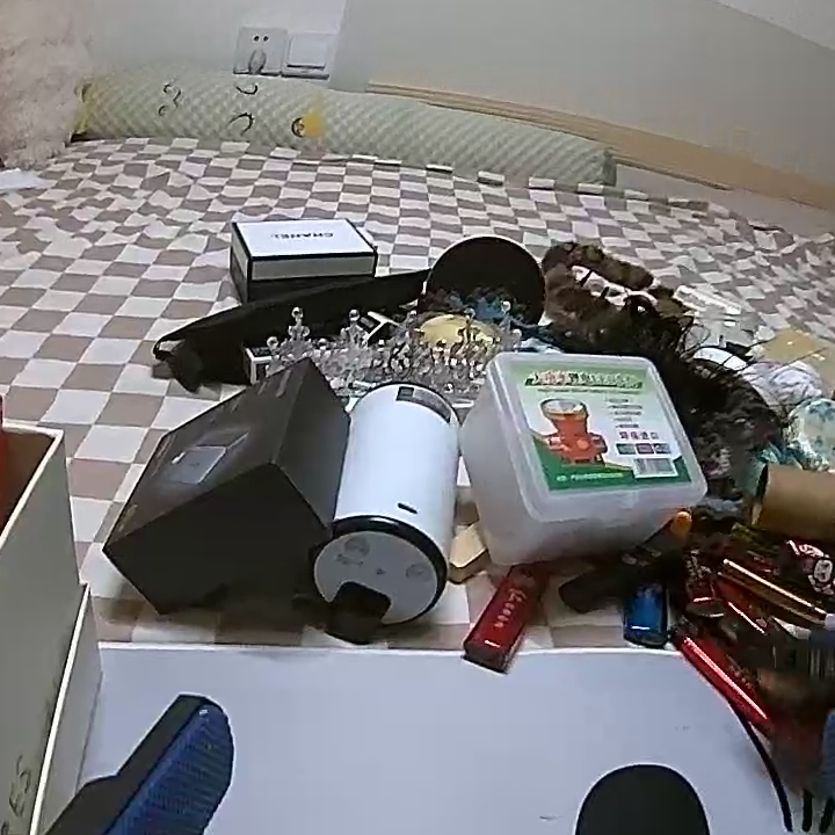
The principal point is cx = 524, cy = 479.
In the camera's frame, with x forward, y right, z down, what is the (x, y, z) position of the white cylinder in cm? (31.0, -5.4, -0.2)
